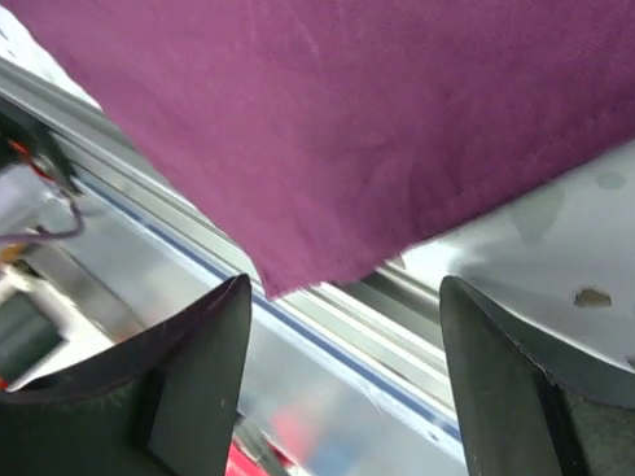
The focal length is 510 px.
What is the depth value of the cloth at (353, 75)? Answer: 11.3 centimetres
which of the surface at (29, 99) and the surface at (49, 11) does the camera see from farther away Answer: The surface at (29, 99)
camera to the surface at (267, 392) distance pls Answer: 48.1 centimetres
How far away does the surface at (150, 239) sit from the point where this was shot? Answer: 36.6 centimetres
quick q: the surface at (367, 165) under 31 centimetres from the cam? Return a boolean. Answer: True
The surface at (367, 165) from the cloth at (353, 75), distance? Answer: 2.6 centimetres
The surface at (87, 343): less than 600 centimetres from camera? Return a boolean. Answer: True
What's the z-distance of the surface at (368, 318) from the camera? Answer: 21.0 centimetres
